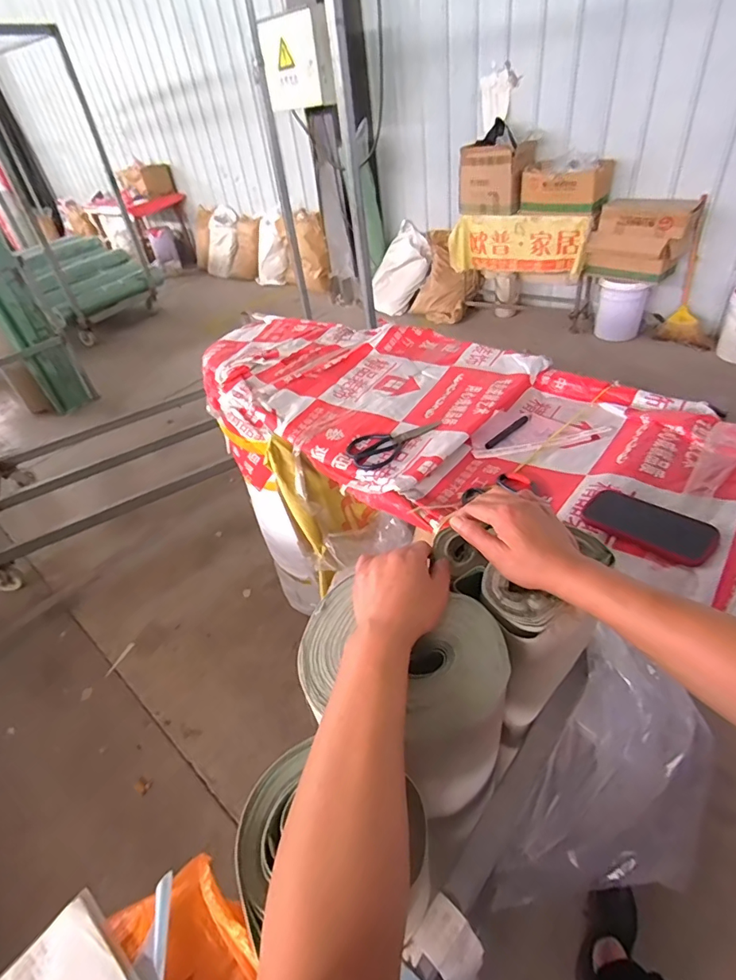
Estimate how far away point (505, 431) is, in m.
0.954
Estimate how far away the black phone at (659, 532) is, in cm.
68.1
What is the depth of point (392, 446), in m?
0.941
